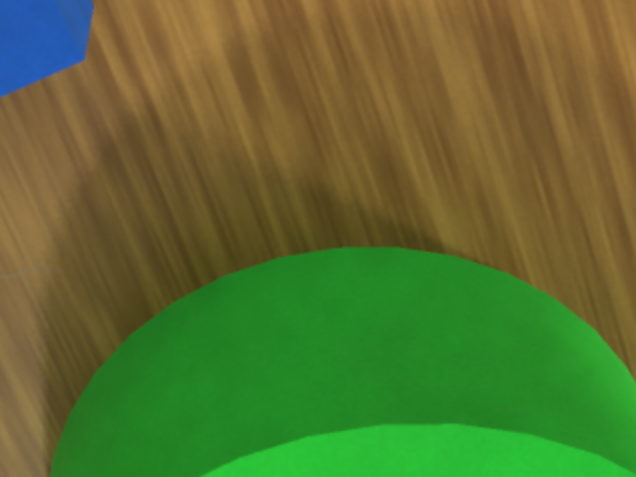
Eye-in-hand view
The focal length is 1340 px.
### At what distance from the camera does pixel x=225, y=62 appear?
19.4 centimetres

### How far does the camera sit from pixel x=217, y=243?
20.7 centimetres

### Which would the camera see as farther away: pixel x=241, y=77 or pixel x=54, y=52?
pixel x=241, y=77

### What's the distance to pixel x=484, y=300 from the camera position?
20.1 centimetres

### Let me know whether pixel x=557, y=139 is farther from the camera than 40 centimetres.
nope

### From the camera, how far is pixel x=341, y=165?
20.4 centimetres

